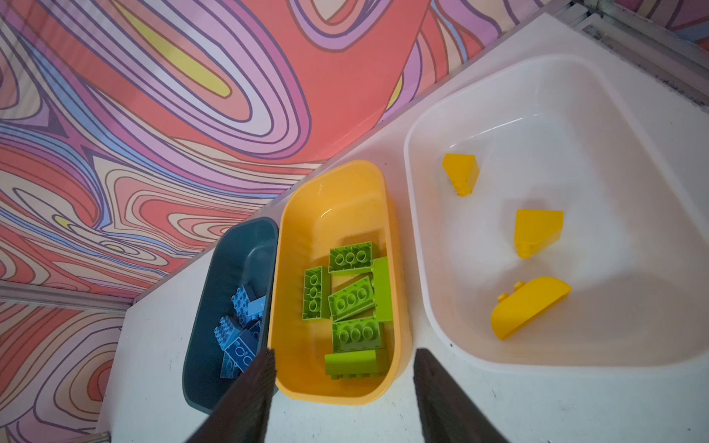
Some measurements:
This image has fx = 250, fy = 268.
1. closer to camera: the point at <477, 112> or the white tub at pixel <575, 114>?
white tub at pixel <575, 114>
2. Tell me the distance from the camera to the point at <227, 45>. In millimetres, please. Number only.
319
3. What's the as-the-crow-flies distance from the point at <91, 110> to the point at <86, 142> in millimetres? Number only.
64
